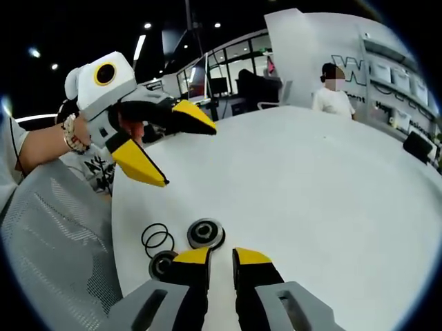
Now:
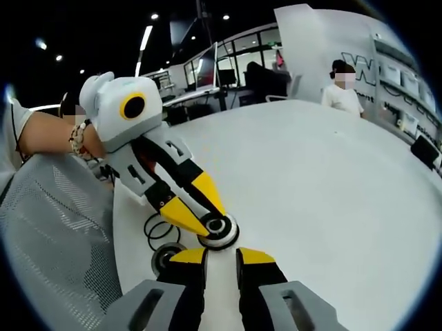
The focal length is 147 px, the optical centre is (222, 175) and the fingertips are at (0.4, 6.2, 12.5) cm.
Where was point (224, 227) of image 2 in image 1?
[212, 231]
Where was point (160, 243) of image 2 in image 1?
[156, 251]
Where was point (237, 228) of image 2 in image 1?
[223, 232]
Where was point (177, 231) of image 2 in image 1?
[171, 240]
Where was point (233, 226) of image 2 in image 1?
[219, 231]
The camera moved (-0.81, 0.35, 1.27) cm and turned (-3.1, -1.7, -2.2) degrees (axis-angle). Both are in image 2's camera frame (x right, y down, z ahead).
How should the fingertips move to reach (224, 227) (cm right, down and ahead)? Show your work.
Same point in image 1: (212, 231)
Lens distortion: small
Corrected for the turn = (212, 231) rotated by (3.1, 1.7, 2.2) degrees = (215, 222)
Shift in x = 215 − 224 = -9 px, too small to triangulate
Depth ≈ 13.4 cm
Right of the camera ≈ 0.2 cm
Down from the camera ≈ 4.9 cm
Offset = (right, down, depth) − fingertips = (0.2, 4.9, 13.4) − (0.4, 6.2, 12.5) = (-0.2, -1.3, 0.9) cm
Would the fingertips close on that exact spot? maybe
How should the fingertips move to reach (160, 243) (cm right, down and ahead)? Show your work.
Same point in image 1: (156, 251)
Lens distortion: too large to triangulate
Depth ≈ 14.5 cm
Right of the camera ≈ -7.2 cm
Down from the camera ≈ 7.8 cm
Offset = (right, down, depth) − fingertips = (-7.2, 7.8, 14.5) − (0.4, 6.2, 12.5) = (-7.6, 1.6, 2.0) cm
Would the fingertips close on that exact spot? no
